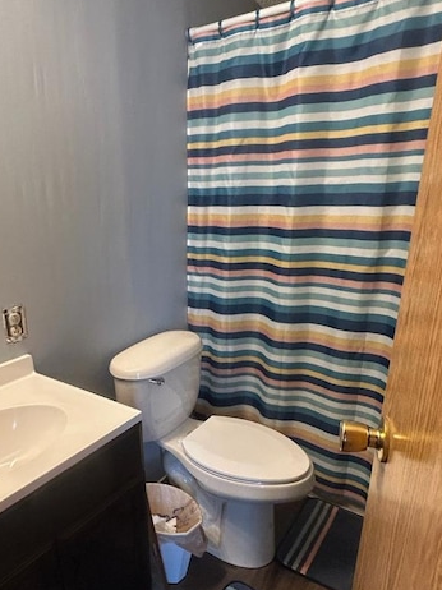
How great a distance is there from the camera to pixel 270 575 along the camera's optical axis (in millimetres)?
1610

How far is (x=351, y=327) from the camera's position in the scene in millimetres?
1766

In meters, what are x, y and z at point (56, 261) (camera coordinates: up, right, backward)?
(0.10, -0.53, -1.40)

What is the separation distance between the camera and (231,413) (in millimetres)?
2105

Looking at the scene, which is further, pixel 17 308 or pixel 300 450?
pixel 300 450

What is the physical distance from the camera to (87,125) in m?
1.46

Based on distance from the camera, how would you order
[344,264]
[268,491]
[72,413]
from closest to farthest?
[72,413] < [268,491] < [344,264]

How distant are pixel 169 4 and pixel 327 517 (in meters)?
2.12

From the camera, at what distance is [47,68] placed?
1.33 metres

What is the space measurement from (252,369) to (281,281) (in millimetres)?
431

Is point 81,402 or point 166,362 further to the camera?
point 166,362

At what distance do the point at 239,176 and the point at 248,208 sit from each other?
13 centimetres

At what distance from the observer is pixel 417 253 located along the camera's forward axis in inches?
28.4

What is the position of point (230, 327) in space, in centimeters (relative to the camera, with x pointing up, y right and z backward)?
(-16, 3, -201)

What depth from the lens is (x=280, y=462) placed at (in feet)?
5.04

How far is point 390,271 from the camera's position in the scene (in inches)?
65.5

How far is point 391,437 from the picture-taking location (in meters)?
0.72

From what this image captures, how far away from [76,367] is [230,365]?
0.78m

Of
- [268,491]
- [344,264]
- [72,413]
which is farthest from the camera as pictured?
[344,264]

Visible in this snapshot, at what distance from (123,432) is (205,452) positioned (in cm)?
50

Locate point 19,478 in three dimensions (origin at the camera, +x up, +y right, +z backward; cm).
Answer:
(-39, -43, -87)

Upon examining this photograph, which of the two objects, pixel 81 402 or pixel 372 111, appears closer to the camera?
pixel 81 402

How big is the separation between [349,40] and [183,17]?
64cm
